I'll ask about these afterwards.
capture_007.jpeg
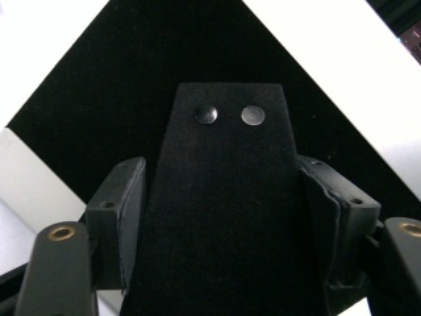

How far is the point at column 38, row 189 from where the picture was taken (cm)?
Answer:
Approx. 11.8 cm.
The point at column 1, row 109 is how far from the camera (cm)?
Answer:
Approx. 14.4 cm.
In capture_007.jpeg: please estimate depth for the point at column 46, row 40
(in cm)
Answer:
Approx. 19.1 cm.
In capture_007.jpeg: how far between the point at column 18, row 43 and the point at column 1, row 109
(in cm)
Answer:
Approx. 5.7 cm.
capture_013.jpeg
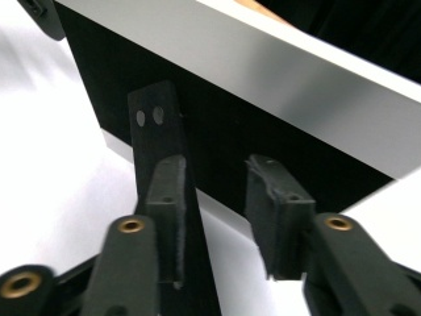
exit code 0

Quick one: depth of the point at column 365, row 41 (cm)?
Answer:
Approx. 188.6 cm.
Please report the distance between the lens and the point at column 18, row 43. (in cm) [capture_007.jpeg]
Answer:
Approx. 17.3 cm.
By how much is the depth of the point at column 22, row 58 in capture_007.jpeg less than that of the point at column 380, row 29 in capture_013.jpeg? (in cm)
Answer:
162.3 cm.
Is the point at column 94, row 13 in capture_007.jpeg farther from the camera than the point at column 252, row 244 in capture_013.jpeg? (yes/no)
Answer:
Yes.
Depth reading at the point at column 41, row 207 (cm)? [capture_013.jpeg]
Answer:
Approx. 18.6 cm.
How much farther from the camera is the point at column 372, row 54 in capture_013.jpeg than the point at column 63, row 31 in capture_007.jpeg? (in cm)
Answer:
174.6 cm.
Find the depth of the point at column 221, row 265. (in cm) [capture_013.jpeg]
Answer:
Approx. 19.3 cm.
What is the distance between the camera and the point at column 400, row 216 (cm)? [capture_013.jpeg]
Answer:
Approx. 26.5 cm.
